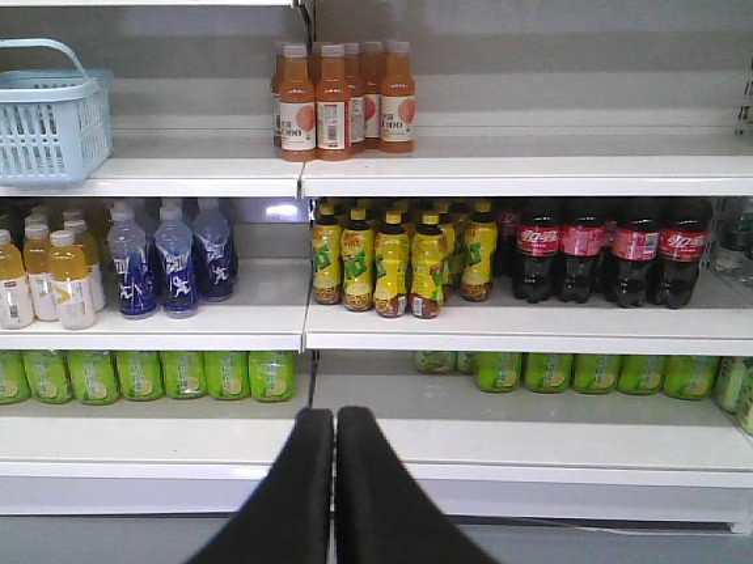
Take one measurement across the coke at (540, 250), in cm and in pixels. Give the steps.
True size: about 7.6 cm
Edge pixels: (516, 247), (556, 252)
Size in the image = sqrt((556 - 516)^2 + (252 - 247)^2) = 40 px
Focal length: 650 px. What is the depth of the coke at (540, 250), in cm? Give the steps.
Depth = focal length * true size / size in the image = 650 * 7.6 / 40 = 123.5 cm
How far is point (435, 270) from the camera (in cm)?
120.3
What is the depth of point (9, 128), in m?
0.992
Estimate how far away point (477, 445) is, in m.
1.292
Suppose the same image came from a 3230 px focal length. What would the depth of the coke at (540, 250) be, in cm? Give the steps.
Depth = focal length * true size / size in the image = 3230 * 7.6 / 40 = 613.7 cm
